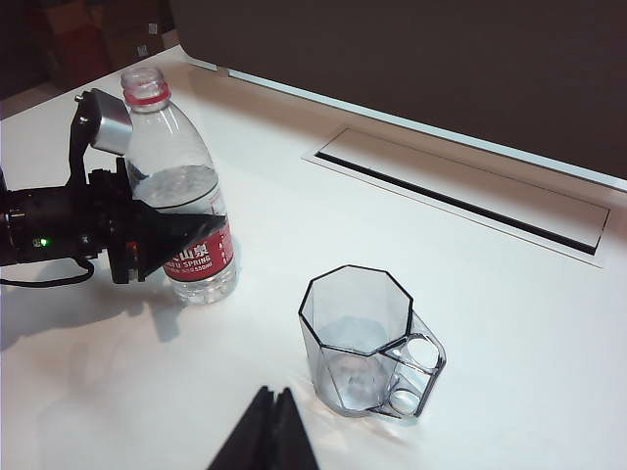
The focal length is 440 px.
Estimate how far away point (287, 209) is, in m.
0.56
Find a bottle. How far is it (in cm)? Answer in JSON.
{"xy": [172, 176], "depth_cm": 35.9}
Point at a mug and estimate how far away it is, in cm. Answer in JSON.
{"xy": [377, 361], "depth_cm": 29.4}
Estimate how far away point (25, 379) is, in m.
0.39
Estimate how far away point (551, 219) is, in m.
0.53
